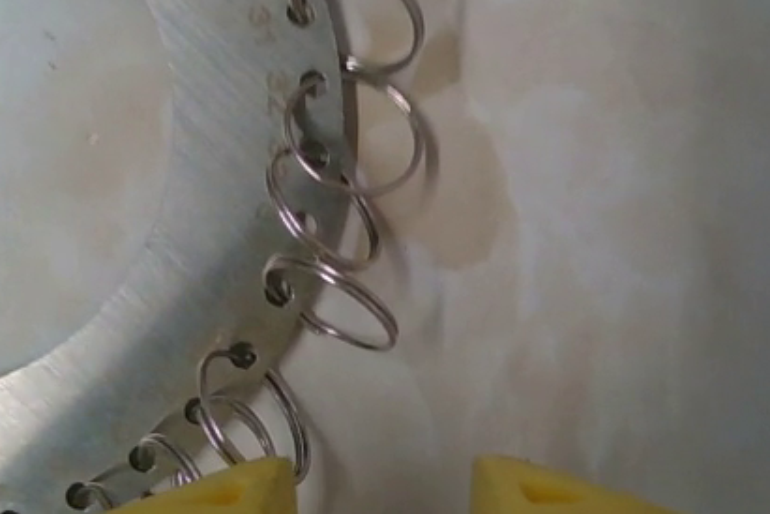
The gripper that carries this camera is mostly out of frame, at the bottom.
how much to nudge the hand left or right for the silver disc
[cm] 5.4 cm left
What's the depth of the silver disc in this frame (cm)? 11.7 cm
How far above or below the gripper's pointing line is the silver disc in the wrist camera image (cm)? 4.4 cm up
